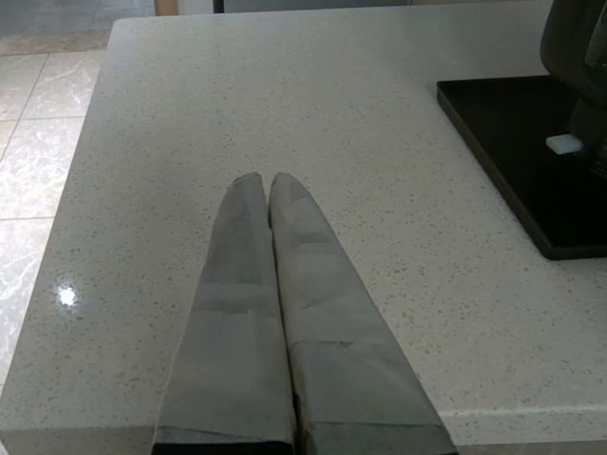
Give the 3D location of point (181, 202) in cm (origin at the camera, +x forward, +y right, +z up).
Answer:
(49.0, -10.7, 2.2)

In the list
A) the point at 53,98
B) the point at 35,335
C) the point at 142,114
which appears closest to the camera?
the point at 35,335

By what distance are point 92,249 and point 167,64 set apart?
328mm

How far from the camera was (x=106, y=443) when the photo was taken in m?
0.34

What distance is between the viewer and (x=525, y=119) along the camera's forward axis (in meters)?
0.58

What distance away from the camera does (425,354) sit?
1.268 feet

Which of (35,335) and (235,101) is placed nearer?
(35,335)

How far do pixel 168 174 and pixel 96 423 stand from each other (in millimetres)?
252

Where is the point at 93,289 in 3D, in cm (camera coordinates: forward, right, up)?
(41.1, -15.7, -4.6)

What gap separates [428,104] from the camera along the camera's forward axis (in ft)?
2.06

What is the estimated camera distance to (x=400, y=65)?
27.22 inches

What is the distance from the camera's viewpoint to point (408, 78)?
666mm

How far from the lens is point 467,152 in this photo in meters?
0.56

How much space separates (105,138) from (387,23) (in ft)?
1.37

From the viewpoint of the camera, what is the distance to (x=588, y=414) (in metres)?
0.37

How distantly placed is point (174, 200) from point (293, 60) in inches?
11.39

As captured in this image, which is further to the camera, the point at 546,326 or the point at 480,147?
the point at 480,147
